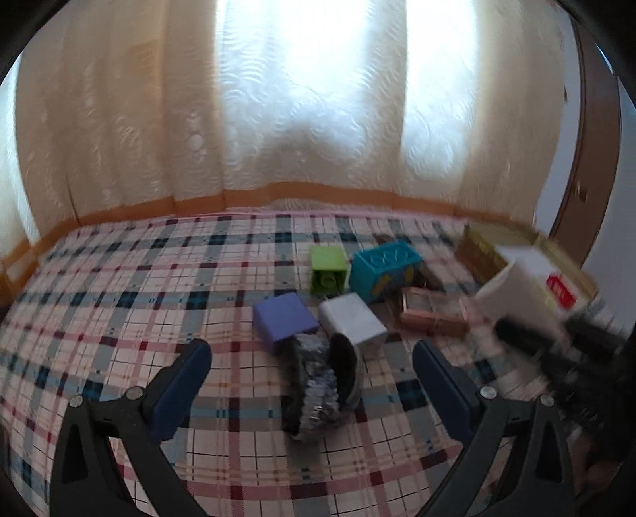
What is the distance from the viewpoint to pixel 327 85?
27.1 cm

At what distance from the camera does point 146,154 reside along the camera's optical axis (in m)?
0.27

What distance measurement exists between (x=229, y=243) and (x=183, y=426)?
0.22 metres

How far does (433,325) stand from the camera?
0.19 meters

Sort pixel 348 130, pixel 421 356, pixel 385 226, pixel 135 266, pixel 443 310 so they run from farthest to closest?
pixel 385 226
pixel 348 130
pixel 135 266
pixel 443 310
pixel 421 356

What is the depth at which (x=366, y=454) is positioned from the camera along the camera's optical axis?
116 mm

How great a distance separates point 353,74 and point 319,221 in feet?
0.73

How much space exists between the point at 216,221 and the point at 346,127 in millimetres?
232

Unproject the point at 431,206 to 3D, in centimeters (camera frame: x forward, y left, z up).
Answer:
(40.2, -22.3, 12.1)

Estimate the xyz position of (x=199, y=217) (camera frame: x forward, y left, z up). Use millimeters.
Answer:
(332, 167, 82)

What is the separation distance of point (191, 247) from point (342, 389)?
0.793 feet

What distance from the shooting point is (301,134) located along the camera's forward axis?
12.76 inches

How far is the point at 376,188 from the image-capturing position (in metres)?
0.37

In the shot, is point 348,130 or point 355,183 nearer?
point 348,130

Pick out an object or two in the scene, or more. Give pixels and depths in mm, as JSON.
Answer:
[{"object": "white box", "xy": [352, 322], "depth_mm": 178}, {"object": "purple box", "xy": [284, 320], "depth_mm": 175}, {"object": "green block", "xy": [328, 269], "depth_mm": 212}, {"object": "blue block", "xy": [384, 271], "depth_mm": 198}, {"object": "rose-gold framed case", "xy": [431, 314], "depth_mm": 193}]

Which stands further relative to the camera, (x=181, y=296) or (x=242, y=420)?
(x=181, y=296)

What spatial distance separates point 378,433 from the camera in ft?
0.42

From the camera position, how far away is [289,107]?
0.965ft
